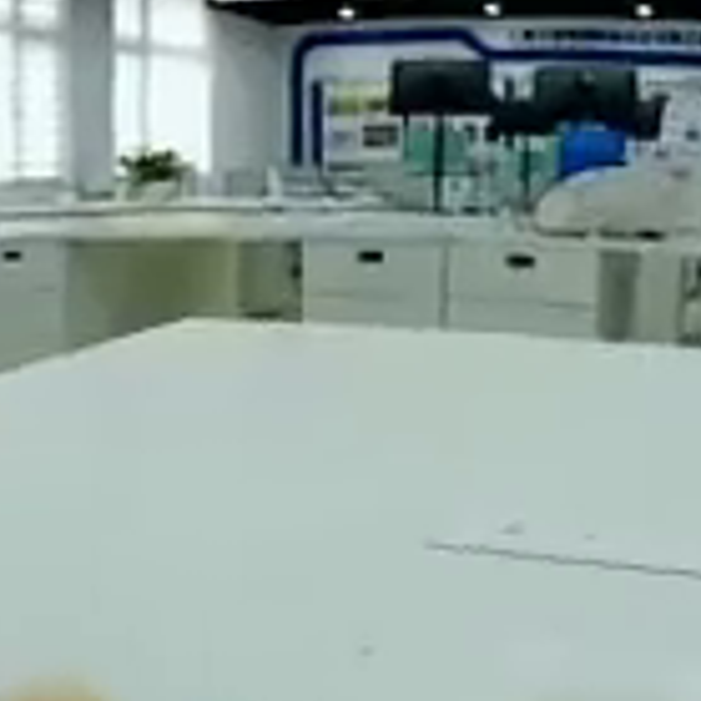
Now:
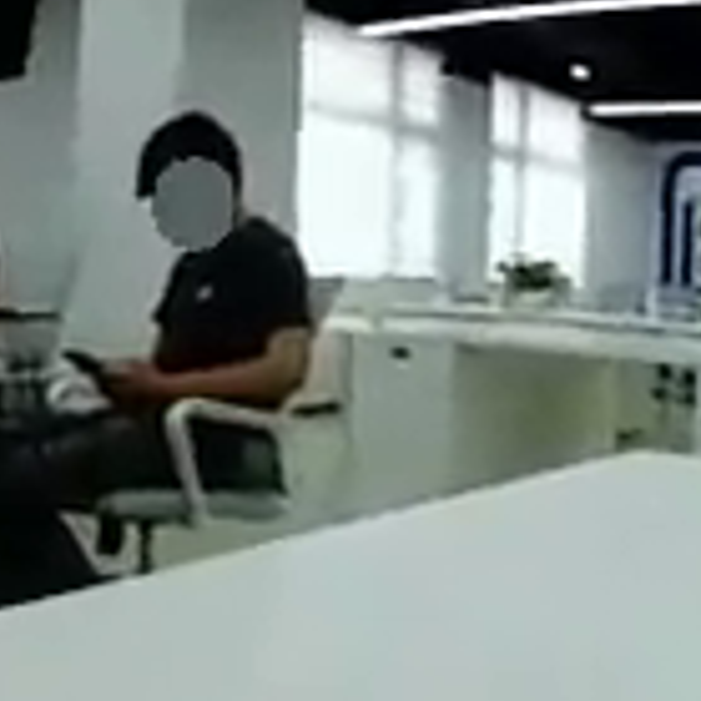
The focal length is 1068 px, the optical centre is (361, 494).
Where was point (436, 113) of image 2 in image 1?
[57, 13]
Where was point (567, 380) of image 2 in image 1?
[182, 266]
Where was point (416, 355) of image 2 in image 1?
[27, 255]
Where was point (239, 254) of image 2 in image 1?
out of view
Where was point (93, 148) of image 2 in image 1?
out of view
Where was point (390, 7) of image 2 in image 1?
out of view
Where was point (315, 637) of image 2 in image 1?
out of view
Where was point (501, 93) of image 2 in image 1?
out of view
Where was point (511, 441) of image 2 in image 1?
[133, 331]
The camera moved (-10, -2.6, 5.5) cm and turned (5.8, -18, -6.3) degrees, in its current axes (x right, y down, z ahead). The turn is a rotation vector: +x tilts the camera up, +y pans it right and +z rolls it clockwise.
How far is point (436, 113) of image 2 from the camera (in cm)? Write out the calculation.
Match in image 1: (57, 13)
Lens distortion: too large to triangulate
Depth ≈ 564.9 cm
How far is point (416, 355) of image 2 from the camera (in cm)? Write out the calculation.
Match in image 1: (27, 255)
Lens distortion: too large to triangulate
Depth ≈ 333.5 cm
